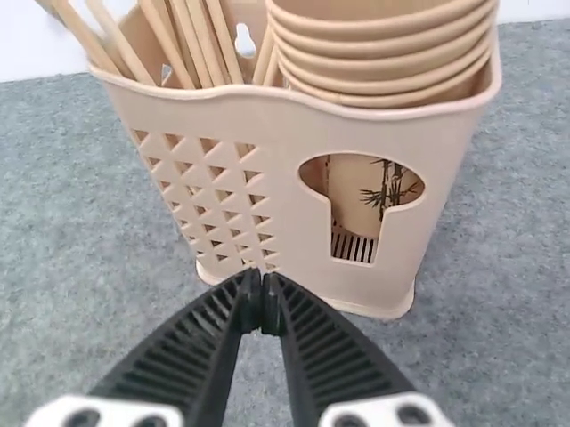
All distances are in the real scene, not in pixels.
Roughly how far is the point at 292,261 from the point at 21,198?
253mm

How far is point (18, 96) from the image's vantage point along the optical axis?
0.429 meters

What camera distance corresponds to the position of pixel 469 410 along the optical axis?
199 mm

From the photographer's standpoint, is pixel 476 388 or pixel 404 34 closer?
pixel 404 34

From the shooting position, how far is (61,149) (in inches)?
14.42

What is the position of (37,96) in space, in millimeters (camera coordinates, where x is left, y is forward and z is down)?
(254, 423, -118)

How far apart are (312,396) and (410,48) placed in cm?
8.8

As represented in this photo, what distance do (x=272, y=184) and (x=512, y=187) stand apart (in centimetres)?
19.3

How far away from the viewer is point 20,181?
35.0cm

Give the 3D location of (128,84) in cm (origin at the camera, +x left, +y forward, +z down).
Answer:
(5.2, 13.9, -4.3)

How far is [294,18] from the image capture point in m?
0.110

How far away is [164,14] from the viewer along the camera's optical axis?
0.537ft

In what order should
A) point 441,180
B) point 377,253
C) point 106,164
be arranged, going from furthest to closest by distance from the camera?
point 106,164 > point 377,253 > point 441,180

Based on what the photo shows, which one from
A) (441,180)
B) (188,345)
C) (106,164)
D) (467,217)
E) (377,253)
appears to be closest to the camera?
(188,345)

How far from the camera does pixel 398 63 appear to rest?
0.363ft

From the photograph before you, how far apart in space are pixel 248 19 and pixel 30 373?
0.239 metres

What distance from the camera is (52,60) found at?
425 mm

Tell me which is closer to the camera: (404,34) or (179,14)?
(404,34)

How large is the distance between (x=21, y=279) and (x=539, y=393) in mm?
328

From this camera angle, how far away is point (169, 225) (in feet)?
0.974

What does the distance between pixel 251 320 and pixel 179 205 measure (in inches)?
3.94

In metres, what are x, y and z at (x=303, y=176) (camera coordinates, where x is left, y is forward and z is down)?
(-0.009, 0.164, -0.013)

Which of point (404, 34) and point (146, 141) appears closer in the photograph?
point (404, 34)
